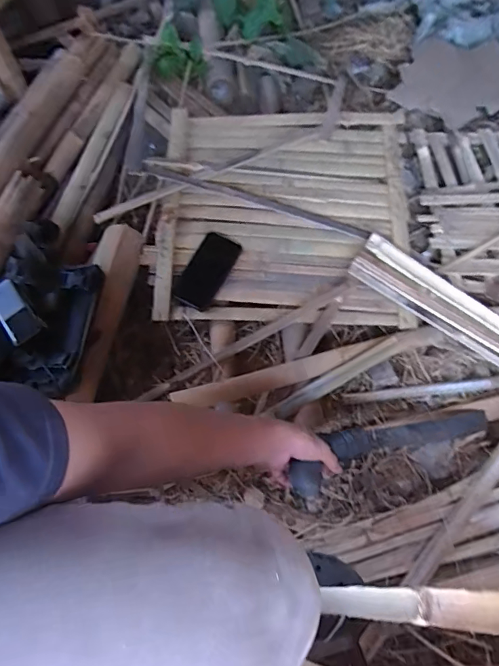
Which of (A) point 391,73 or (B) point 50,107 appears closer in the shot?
(B) point 50,107

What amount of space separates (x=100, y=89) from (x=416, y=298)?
2.801 ft

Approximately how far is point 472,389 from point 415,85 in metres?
0.819

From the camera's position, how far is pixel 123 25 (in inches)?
58.09

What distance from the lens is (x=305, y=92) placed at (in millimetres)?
1284

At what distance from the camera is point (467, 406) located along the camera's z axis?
820mm

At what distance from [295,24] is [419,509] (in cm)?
130.4

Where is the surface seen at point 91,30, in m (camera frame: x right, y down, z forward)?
(-0.365, -0.695, 1.141)

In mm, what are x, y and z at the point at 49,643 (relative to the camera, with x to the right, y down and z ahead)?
(-104, 161, 230)

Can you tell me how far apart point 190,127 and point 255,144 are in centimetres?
16.1

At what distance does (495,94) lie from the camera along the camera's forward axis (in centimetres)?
123.1

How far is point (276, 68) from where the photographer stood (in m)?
1.271

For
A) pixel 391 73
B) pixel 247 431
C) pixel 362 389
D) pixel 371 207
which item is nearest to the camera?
pixel 247 431

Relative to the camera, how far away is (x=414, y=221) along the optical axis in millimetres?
1054

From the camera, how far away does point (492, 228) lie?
38.94 inches

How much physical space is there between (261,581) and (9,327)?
700mm

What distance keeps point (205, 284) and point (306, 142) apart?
1.228 feet

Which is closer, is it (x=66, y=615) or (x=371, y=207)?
(x=66, y=615)

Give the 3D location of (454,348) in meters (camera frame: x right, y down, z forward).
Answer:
(0.392, 0.032, 0.887)

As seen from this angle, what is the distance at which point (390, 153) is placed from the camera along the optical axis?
1013 mm

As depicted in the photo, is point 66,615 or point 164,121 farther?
point 164,121

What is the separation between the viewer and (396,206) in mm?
945

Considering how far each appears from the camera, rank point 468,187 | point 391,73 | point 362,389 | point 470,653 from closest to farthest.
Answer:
point 470,653
point 362,389
point 468,187
point 391,73
